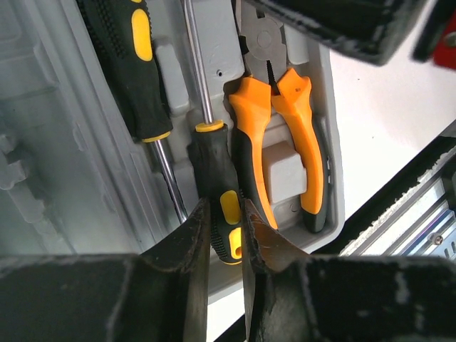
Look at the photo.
gripper to the orange-handled pliers at (288, 95): go left or go right? right
Determine the left-right offset of the screwdriver at (216, 176) from the fingertips. I need it in mm. Leave out the unit. Count left as positive. 5
